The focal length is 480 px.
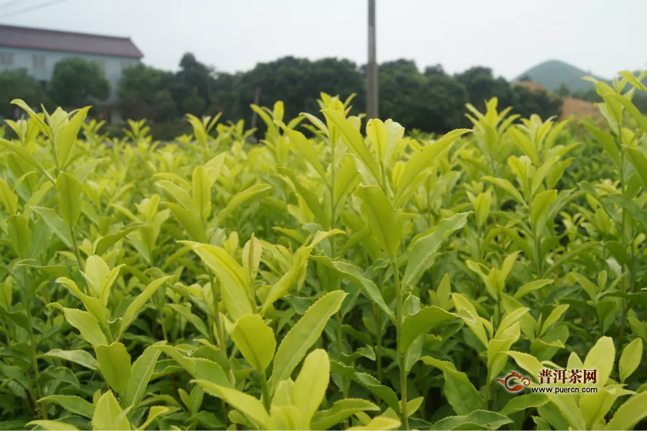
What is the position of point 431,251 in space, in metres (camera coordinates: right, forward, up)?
(0.27, 1.18, -0.09)

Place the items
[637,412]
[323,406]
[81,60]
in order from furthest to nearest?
[81,60], [323,406], [637,412]

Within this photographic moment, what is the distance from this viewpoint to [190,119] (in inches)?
123

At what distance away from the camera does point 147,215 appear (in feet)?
6.41

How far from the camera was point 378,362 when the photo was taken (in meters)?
1.54

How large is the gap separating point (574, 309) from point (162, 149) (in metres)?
3.83

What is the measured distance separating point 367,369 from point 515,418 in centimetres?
53

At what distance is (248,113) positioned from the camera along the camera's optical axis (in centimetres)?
5062

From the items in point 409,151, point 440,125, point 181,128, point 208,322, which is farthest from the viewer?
point 181,128

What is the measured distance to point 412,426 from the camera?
1350mm

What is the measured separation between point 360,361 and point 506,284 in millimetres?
734

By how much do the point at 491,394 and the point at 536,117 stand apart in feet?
4.64

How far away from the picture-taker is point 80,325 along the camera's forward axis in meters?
1.18

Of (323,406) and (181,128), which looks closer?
(323,406)

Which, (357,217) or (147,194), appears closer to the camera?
(357,217)

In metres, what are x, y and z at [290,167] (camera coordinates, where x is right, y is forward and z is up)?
(-0.21, 2.98, 0.30)

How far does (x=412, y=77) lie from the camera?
1860 inches

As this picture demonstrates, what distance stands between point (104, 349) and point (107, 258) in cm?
80

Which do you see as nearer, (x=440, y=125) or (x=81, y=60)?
(x=440, y=125)

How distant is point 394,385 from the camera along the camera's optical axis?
1618mm

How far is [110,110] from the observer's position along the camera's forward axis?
234 ft

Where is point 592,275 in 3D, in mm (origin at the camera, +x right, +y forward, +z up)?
(1200, 2139, -267)

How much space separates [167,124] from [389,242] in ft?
209
